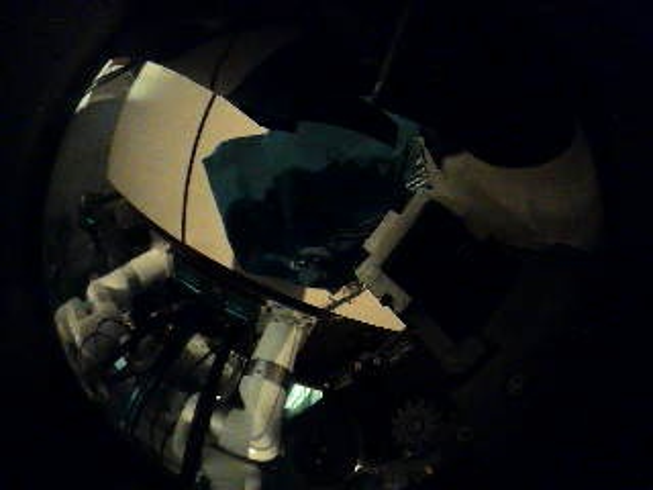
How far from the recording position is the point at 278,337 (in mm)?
320

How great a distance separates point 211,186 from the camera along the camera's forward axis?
0.222m

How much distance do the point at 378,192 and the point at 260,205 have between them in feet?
0.545

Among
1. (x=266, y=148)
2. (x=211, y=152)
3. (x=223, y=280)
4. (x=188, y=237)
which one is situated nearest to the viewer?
(x=266, y=148)

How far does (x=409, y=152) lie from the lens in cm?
16.6

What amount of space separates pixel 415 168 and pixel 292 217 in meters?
0.177

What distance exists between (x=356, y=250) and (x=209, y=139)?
32.1 cm

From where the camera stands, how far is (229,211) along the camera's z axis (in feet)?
0.711

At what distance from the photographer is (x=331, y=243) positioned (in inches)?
8.53

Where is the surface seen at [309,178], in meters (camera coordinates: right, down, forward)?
(-0.020, -0.080, 0.187)

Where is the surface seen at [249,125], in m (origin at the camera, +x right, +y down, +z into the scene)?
(-0.121, -0.186, 0.195)

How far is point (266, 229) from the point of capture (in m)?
0.220

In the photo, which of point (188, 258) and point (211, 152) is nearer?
point (211, 152)

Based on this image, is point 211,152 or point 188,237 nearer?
point 211,152

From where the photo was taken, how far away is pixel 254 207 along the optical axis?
0.214 m

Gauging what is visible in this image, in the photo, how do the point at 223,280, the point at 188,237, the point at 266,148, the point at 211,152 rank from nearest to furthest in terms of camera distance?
1. the point at 266,148
2. the point at 211,152
3. the point at 188,237
4. the point at 223,280

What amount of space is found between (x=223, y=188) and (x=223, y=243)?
108 mm

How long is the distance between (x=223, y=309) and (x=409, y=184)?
1.831 ft

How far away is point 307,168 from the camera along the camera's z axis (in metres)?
0.181

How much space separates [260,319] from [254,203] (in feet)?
1.038

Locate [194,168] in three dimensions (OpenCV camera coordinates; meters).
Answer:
(-0.250, -0.140, 0.221)

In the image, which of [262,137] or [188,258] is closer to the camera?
[262,137]

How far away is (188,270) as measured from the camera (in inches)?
14.36
